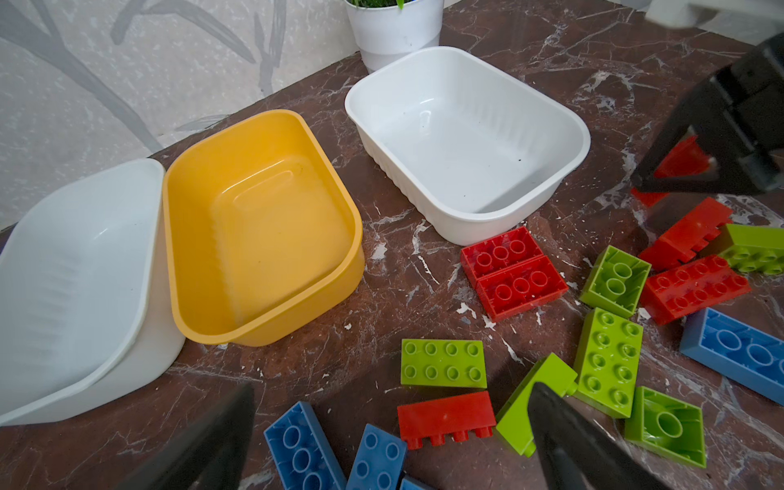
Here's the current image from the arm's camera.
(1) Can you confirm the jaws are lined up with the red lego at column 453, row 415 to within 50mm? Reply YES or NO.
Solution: NO
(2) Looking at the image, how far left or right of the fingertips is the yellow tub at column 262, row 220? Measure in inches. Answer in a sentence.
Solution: Centering the tool tip on the yellow tub at column 262, row 220 calls for a sideways translation of 5.9in left.
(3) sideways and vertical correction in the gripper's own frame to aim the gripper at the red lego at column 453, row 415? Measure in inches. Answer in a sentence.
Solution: The in-plane displacement from the gripper axis to the red lego at column 453, row 415 amounts to 1.7in right and 3.6in down.
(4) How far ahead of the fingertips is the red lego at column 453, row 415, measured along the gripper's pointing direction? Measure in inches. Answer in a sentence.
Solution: Ignoring sideways offset, the red lego at column 453, row 415 is ahead of the fingertips along the approach axis by 2.2in.
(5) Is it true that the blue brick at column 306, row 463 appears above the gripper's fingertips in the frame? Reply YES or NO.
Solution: NO.
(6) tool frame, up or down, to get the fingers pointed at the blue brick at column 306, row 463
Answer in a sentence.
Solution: In the end effector's frame, pointing straight at the blue brick at column 306, row 463 requires the gripper to move down.
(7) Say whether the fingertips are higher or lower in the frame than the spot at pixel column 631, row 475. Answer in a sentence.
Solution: In the frame, the fingertips appear higher than the spot at pixel column 631, row 475.
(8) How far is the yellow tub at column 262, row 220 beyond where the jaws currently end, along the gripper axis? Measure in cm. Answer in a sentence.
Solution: Looking down the gripper's axis, the fingertips are behind the yellow tub at column 262, row 220 by 24.9cm.
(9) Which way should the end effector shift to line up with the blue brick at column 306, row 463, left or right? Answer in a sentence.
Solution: From the hand's current position, the blue brick at column 306, row 463 is to the left.
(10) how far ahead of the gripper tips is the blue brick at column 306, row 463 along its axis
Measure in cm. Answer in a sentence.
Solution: The remaining forward travel before the fingers are even with the blue brick at column 306, row 463 is 5.0cm.
